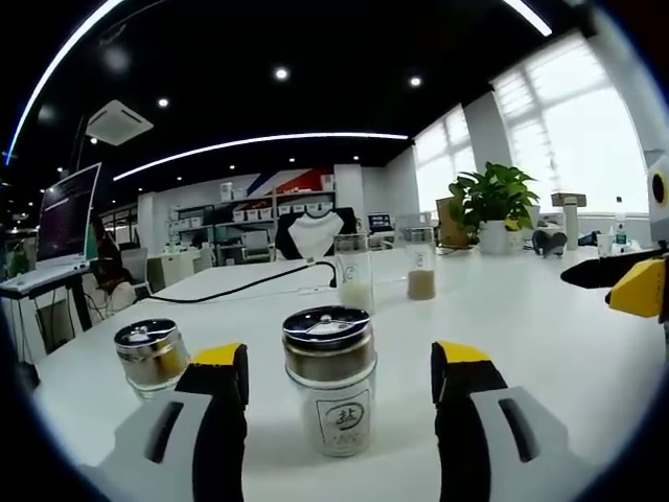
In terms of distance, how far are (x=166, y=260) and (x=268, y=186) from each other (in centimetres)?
318.7

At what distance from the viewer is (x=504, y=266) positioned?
514 mm

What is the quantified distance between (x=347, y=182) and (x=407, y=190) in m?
1.489

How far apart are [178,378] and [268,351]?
158 millimetres

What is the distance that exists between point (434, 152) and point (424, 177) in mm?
553

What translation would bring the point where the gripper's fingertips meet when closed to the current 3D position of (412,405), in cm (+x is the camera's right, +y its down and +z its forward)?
(5.5, 6.6, 0.4)

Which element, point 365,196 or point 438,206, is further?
point 365,196

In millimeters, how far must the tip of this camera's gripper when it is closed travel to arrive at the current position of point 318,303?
275

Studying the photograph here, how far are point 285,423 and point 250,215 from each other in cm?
526.7

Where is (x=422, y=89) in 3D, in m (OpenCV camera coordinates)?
(1.250, -2.468, 2.560)

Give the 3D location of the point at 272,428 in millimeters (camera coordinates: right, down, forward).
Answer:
(-49, 126, 112)

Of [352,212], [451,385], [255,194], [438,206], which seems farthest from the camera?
[255,194]

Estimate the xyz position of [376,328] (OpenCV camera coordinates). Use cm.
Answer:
(4.6, 10.3, 27.2)

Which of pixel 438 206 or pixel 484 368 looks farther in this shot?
pixel 438 206

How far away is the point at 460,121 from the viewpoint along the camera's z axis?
2.516 m

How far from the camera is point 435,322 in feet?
0.872

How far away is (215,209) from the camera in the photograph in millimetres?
3248

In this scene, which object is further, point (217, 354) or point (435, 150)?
point (435, 150)

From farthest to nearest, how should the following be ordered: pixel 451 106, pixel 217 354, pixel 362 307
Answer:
1. pixel 451 106
2. pixel 362 307
3. pixel 217 354

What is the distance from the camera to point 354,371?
0.279ft

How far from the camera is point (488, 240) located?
0.701m

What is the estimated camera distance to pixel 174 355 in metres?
0.079

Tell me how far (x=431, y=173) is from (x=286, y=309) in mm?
3906

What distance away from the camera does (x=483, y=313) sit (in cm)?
26.2

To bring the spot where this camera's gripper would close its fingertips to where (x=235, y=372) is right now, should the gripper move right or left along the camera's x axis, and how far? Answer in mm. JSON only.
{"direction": "left", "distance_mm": 43}

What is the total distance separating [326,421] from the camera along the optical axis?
82mm

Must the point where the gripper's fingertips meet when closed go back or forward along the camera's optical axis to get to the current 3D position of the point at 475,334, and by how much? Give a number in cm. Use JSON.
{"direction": "forward", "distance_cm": 8.9}
